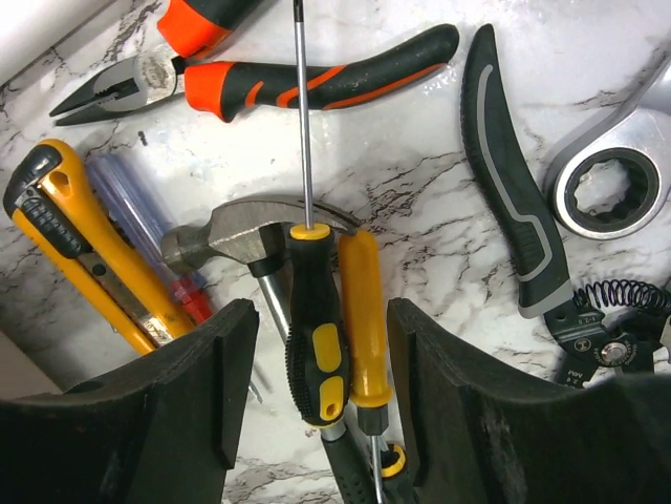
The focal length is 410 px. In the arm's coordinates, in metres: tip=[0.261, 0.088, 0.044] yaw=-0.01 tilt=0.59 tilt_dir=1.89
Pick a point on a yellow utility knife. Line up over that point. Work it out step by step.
Yellow utility knife: at (49, 202)
Where the gripper would land: (321, 308)
Offset right in the picture ≈ -0.111 m
Offset up in the picture ≈ 0.035 m
Picture right, in the arm's axes = (cos(yaw), sin(yaw)) = (cos(-0.01), sin(-0.01)) = (1.000, -0.010)
Picture up, in the arm's axes = (-sin(yaw), cos(yaw)) = (0.010, 1.000)
Move = offset right × picture right + offset up × picture up = -0.111 × (1.000, -0.010) + 0.035 × (0.010, 1.000) = (-0.111, 0.036) m
Target = tip + move = (0.261, 0.088) + (-0.111, 0.036) = (0.150, 0.124) m
Length of the move = √((-0.111)² + 0.036²) = 0.117 m
Lined up before moving (within 0.02 m)? 0.117 ≥ 0.02, so no
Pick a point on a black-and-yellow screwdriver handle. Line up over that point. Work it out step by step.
Black-and-yellow screwdriver handle: at (318, 352)
Where the gripper would land: (321, 308)
Offset right in the picture ≈ 0.000 m
Offset up in the picture ≈ -0.015 m
Picture right, in the arm's axes = (cos(yaw), sin(yaw)) = (cos(-0.01), sin(-0.01)) = (1.000, -0.010)
Picture up, in the arm's axes = (-sin(yaw), cos(yaw)) = (0.010, 1.000)
Move = offset right × picture right + offset up × picture up = 0.000 × (1.000, -0.010) + (-0.015) × (0.010, 1.000) = (0.000, -0.015) m
Target = tip + move = (0.261, 0.088) + (0.000, -0.015) = (0.261, 0.073) m
Length of the move = √(0.000² + (-0.015)²) = 0.015 m
Lined up before moving (within 0.02 m)? 0.015 < 0.02, so yes
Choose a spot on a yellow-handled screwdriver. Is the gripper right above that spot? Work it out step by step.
Yellow-handled screwdriver: at (358, 251)
Where the gripper would land: (321, 308)
Offset right in the picture ≈ 0.011 m
Offset up in the picture ≈ 0.017 m
Picture right, in the arm's axes = (cos(yaw), sin(yaw)) = (cos(-0.01), sin(-0.01)) = (1.000, -0.010)
Picture up, in the arm's axes = (-sin(yaw), cos(yaw)) = (0.010, 1.000)
Move = offset right × picture right + offset up × picture up = 0.011 × (1.000, -0.010) + 0.017 × (0.010, 1.000) = (0.011, 0.017) m
Target = tip + move = (0.261, 0.088) + (0.011, 0.017) = (0.272, 0.105) m
Length of the move = √(0.011² + 0.017²) = 0.02025 m
Lined up (within 0.02 m)? 0.02025 ≥ 0.02, so no
